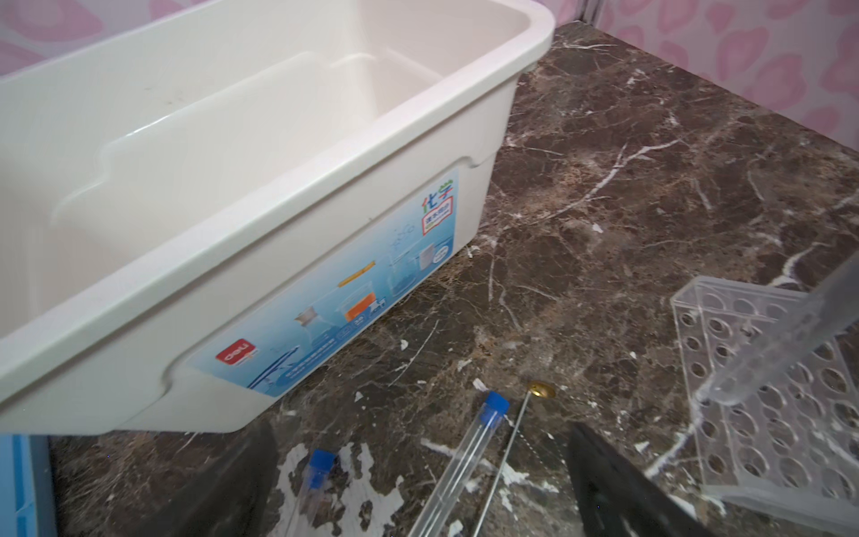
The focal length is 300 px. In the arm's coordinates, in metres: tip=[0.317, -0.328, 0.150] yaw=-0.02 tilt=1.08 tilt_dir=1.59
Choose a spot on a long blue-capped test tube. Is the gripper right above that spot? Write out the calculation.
Long blue-capped test tube: pixel (448, 498)
Where the gripper would land: (431, 471)
Offset right in the image ≈ 0.011 m
Offset up in the image ≈ -0.015 m
Image right, in the arm's axes = (cos(yaw), sin(yaw)) = (cos(-0.02), sin(-0.02)) = (1.000, -0.020)
Image up, in the arm's axes = (-sin(yaw), cos(yaw)) = (0.020, 1.000)
Move = offset right · image right + offset up · image up = 0.011 · (1.000, -0.020) + (-0.015) · (0.020, 1.000) = (0.011, -0.015) m
New position = tip + move = (0.317, -0.328) + (0.011, -0.015) = (0.328, -0.343) m
Length of the move = √(0.011² + (-0.015)²) = 0.019 m
Lined up (within 0.02 m)? 0.019 < 0.02, so yes
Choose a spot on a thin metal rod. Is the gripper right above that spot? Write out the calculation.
Thin metal rod: pixel (529, 392)
Where the gripper would land: (431, 471)
Offset right in the image ≈ 0.075 m
Offset up in the image ≈ 0.046 m
Image right, in the arm's axes = (cos(yaw), sin(yaw)) = (cos(-0.02), sin(-0.02)) = (1.000, -0.020)
Image up, in the arm's axes = (-sin(yaw), cos(yaw)) = (0.020, 1.000)
Move = offset right · image right + offset up · image up = 0.075 · (1.000, -0.020) + 0.046 · (0.020, 1.000) = (0.076, 0.044) m
New position = tip + move = (0.317, -0.328) + (0.076, 0.044) = (0.393, -0.284) m
Length of the move = √(0.076² + 0.044²) = 0.088 m
Lined up (within 0.02 m)? 0.088 ≥ 0.02, so no
